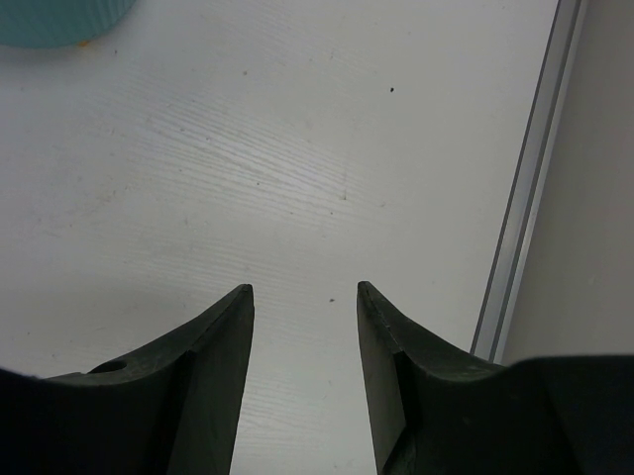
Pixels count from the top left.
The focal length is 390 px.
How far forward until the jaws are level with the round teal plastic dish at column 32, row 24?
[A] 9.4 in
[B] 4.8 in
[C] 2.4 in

B

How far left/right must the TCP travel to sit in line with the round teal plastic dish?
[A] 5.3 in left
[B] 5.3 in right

A

